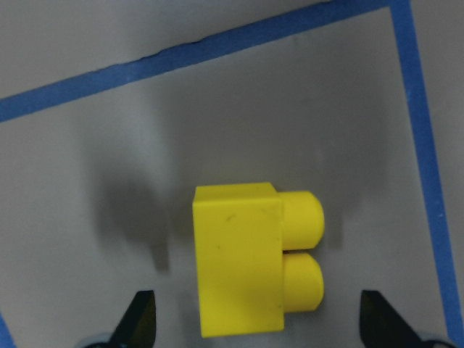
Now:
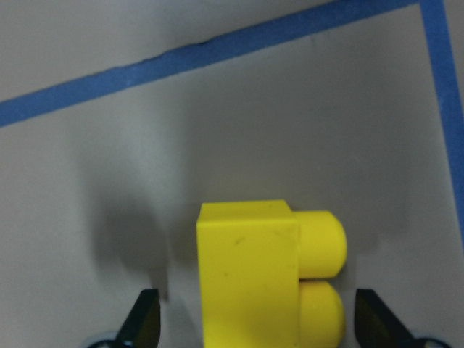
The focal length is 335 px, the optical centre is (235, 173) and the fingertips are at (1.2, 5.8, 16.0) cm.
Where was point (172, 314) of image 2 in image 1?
[172, 284]
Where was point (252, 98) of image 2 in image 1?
[240, 90]
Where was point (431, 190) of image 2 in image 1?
[399, 171]
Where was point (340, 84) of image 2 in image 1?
[319, 77]
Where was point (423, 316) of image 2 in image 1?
[394, 283]
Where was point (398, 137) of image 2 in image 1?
[370, 125]
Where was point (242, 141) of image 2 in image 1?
[231, 129]
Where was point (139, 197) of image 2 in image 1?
[139, 181]
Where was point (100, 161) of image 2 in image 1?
[101, 149]
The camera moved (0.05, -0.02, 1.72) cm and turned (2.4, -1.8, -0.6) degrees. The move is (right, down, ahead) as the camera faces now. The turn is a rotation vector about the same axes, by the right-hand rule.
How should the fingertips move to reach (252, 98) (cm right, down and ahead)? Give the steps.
Match in image 1: (240, 90)
Lens distortion: small
Corrected for the turn = (240, 90) rotated by (-2.4, 1.8, 0.6) degrees = (251, 105)
Parallax in y = 105 − 98 = 7 px, too small to triangulate
Depth ≈ 14.6 cm
Right of the camera = (x − centre x) × depth / focal length = (252 − 235) × 14.6 / 335 = 0.7 cm
Down from the camera = (y − centre y) × depth / focal length = (98 − 173) × 14.6 / 335 = -3.3 cm
From the fingertips = (right, down, depth) − fingertips = (0.7, -3.3, 14.6) − (1.2, 5.8, 16.0) = (-0.5, -9.1, -1.4) cm
If I closed now, would that point be between the fingertips? no
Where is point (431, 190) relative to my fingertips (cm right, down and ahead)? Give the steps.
Match in image 1: (399, 171)
Lens distortion: small
Corrected for the turn = (399, 171) rotated by (-2.4, 1.8, 0.6) degrees = (412, 187)
Parallax in x = 412 − 431 = -19 px
Pixels from centre = 412 − 235 = 177 px
Depth = (focal length × move right − pixels from centre × move ahead) / parallax = (335 × 0.05 − 177 × 1.72) / (-19) = (16.75 − 304.44) / (-19) = -287.69 / (-19) = 15.1 cm
Right of the camera = (x − centre x) × depth / focal length = (431 − 235) × 15.1 / 335 = 8.8 cm
Down from the camera = (y − centre y) × depth / focal length = (190 − 173) × 15.1 / 335 = 0.8 cm
From the fingertips = (right, down, depth) − fingertips = (8.8, 0.8, 15.1) − (1.2, 5.8, 16.0) = (7.6, -5.0, -0.9) cm
If I closed now, would that point be between the fingertips? no
